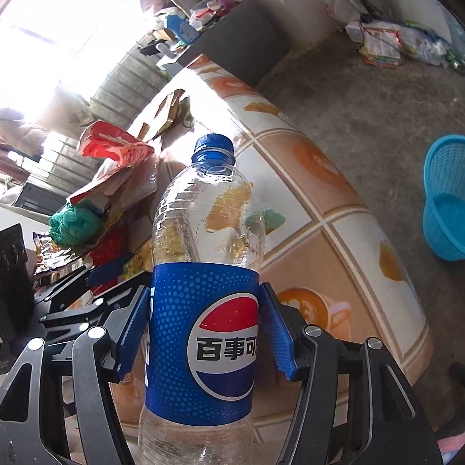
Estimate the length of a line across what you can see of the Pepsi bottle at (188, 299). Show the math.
Actual span ≈ 5.5 cm
Edges: (151, 297), (257, 304)
Span in the image = √((257 − 151)² + (304 − 297)²) = 106 px
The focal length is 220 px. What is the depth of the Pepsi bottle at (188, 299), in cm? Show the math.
Distance from the camera = focal length × actual span ÷ span in the image = 220 × 5.5 ÷ 106 = 11.4 cm
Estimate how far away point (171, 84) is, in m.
0.380
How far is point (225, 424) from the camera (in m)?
0.080
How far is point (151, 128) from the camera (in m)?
0.345
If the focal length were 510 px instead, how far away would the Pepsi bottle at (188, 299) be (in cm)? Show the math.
Distance from the camera = focal length × actual span ÷ span in the image = 510 × 5.5 ÷ 106 = 26.5 cm
